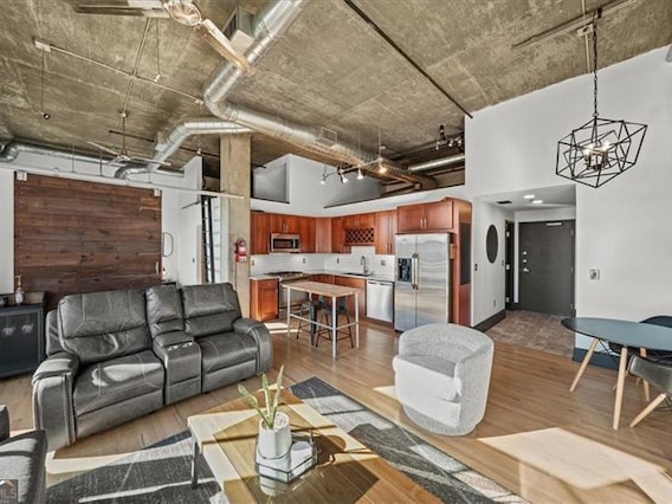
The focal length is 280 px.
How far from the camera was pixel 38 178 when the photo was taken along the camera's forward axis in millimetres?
4797

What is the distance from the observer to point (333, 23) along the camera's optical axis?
9.40ft

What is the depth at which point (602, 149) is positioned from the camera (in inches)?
92.7

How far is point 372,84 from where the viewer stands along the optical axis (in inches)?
155

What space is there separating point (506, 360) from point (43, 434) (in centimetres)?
472

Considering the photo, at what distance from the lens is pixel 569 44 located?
3341mm

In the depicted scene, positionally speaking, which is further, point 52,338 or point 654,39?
point 654,39

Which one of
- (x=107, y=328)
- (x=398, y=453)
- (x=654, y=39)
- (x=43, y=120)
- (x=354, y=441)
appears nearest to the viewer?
(x=354, y=441)

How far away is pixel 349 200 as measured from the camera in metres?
8.02

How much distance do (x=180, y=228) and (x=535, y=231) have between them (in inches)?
335

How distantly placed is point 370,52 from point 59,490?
4.71 m

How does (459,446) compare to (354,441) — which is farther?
(459,446)

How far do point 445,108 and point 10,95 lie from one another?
258 inches

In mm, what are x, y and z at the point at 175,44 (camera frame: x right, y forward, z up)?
(-1797, 3025, 2318)

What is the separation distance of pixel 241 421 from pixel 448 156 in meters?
6.31

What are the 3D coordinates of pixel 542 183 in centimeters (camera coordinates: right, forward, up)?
(297, 420, 99)

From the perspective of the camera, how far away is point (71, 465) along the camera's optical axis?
1.91 metres

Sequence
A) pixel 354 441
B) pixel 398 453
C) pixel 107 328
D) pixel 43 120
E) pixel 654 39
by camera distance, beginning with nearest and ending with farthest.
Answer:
1. pixel 354 441
2. pixel 398 453
3. pixel 107 328
4. pixel 654 39
5. pixel 43 120

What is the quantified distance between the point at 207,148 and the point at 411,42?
4752 mm

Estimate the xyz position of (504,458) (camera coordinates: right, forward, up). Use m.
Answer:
(1.25, 2.15, -1.54)

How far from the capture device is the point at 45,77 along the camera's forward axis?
3494 mm

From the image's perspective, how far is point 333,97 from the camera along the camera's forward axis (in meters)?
4.21

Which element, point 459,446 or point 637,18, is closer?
point 459,446
